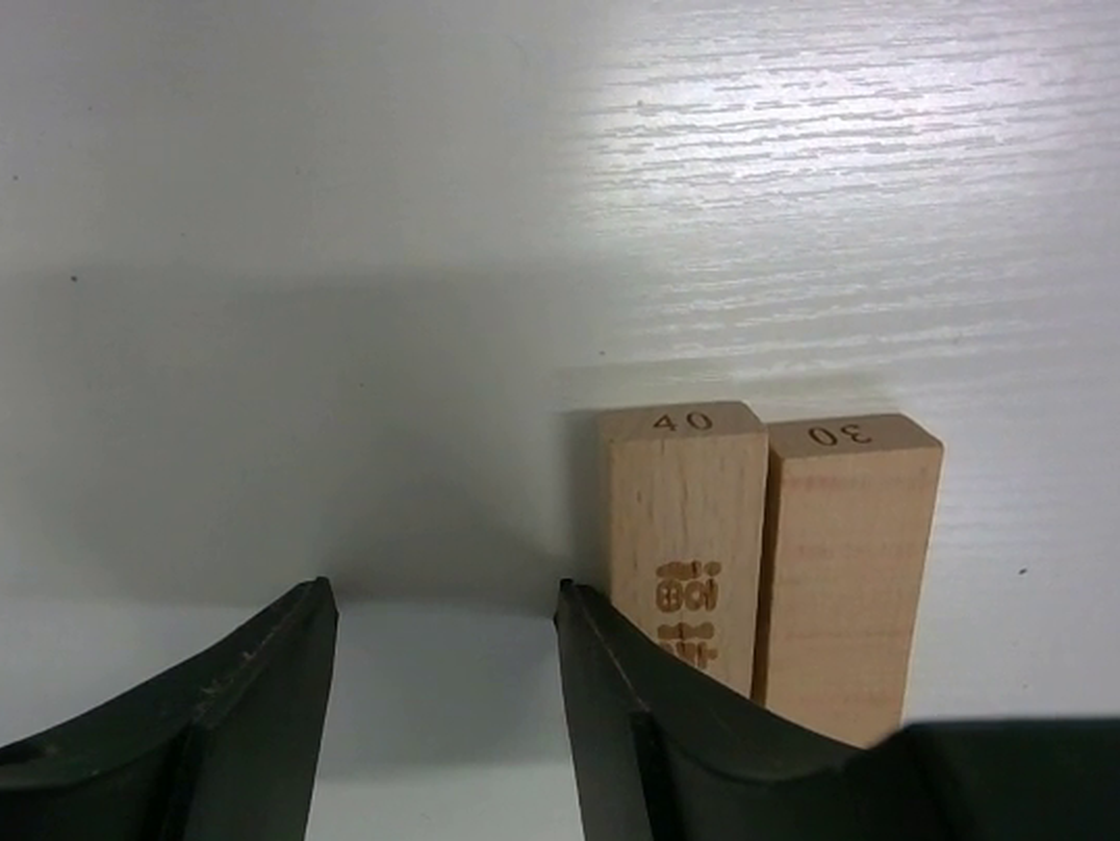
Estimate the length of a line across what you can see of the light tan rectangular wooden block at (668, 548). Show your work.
True size ~ 2.4 cm
Endpoints: (608, 548), (758, 548)
Apparent size = 758 - 608 = 150 px
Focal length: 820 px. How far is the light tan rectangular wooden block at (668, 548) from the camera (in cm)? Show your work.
Depth = focal length * true size / apparent size = 820 * 2.4 / 150 = 13.1 cm
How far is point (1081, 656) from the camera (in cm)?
15.4
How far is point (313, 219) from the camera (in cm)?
12.3
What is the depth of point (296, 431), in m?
0.14
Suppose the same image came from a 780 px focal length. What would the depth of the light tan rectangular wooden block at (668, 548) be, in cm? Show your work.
Depth = focal length * true size / apparent size = 780 * 2.4 / 150 = 12.5 cm
